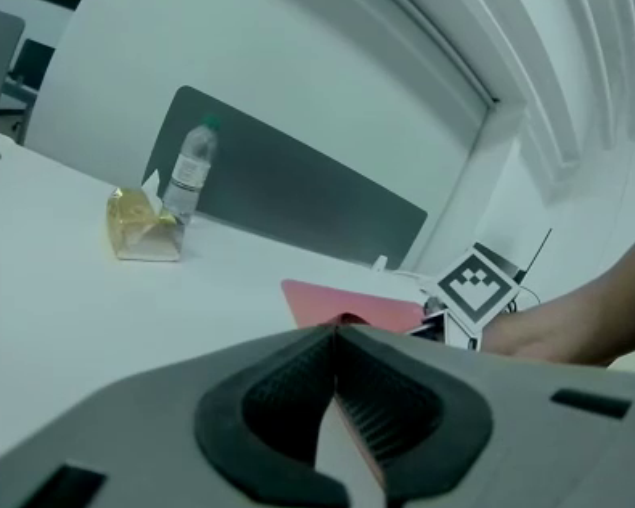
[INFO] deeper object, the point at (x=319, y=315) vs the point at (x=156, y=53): The point at (x=156, y=53).
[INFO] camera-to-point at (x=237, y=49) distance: 561 millimetres.
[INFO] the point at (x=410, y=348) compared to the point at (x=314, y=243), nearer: The point at (x=410, y=348).
